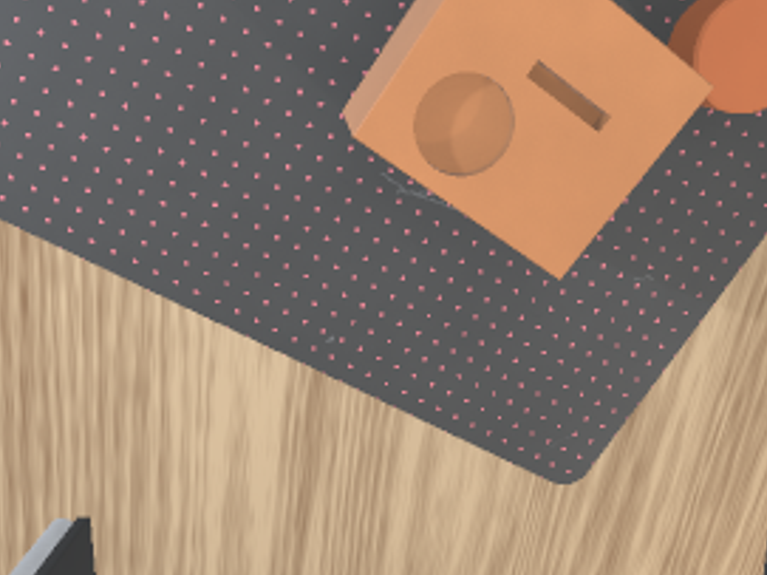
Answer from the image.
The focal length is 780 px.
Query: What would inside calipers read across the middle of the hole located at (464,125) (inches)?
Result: 1.4
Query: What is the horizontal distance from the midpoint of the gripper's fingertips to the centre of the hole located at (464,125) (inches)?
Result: 2.2
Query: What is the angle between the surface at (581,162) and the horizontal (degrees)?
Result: 0
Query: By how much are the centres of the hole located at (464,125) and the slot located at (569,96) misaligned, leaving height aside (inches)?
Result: 1.4
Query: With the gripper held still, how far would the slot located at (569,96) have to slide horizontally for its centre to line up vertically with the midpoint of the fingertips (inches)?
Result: 3.5
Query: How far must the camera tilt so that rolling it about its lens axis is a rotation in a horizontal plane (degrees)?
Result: 20
